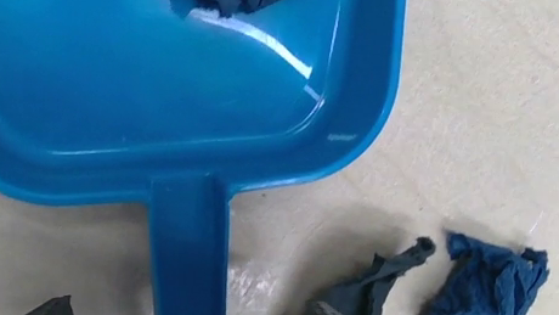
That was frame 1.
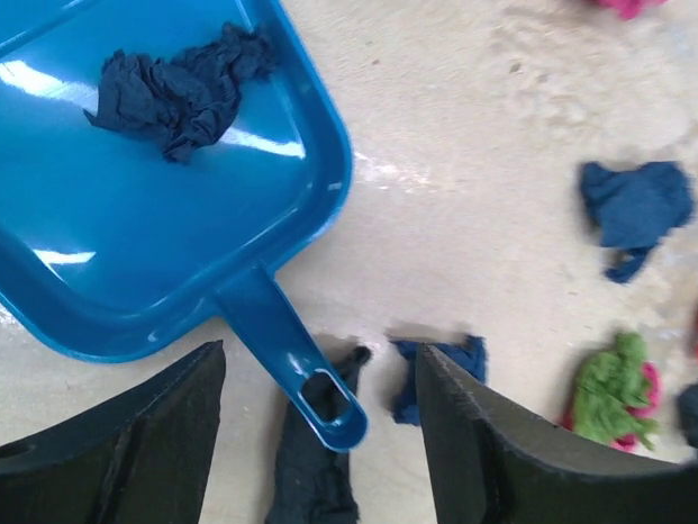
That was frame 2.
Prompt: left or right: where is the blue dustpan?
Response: left

